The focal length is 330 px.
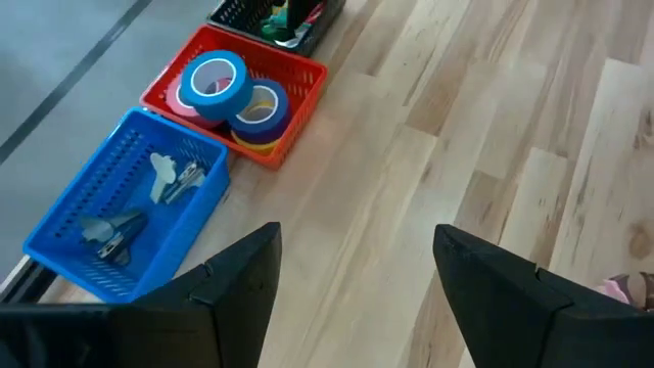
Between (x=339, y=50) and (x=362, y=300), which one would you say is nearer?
(x=362, y=300)

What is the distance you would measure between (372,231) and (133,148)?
0.816 ft

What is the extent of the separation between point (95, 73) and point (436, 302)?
72.72 inches

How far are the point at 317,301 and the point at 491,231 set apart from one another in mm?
172

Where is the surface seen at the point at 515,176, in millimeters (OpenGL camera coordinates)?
(184, 10, -324)

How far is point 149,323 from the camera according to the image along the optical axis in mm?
42

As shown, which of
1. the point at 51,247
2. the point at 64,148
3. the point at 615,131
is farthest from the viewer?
the point at 64,148

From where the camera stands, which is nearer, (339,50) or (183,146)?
(183,146)

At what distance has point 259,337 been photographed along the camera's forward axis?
85 millimetres

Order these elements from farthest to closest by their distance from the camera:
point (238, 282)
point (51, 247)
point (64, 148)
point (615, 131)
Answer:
1. point (64, 148)
2. point (615, 131)
3. point (51, 247)
4. point (238, 282)

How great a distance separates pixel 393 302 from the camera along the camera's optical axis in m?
0.289

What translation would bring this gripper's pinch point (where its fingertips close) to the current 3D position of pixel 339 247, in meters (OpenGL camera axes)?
(0.000, -0.038, -0.201)

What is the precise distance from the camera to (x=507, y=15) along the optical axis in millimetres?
401

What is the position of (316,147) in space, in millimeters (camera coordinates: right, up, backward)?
(-14, 41, -351)

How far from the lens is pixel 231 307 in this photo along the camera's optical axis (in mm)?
67

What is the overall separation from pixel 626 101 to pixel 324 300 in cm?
37.6

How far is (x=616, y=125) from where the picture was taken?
337 mm

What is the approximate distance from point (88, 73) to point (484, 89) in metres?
1.817

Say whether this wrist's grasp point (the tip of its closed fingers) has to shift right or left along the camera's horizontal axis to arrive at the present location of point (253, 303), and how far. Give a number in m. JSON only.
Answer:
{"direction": "left", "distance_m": 0.028}

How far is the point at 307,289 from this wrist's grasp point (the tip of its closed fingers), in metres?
0.205

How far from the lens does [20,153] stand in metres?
1.404

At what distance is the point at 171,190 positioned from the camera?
0.325 metres

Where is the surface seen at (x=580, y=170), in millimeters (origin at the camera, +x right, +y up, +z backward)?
(248, 16, -322)

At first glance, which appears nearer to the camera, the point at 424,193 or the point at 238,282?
the point at 238,282

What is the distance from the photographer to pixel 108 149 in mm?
304

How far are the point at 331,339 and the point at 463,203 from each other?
0.573 feet

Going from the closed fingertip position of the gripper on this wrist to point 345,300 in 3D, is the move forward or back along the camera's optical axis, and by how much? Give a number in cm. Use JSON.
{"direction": "forward", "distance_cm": 18.3}
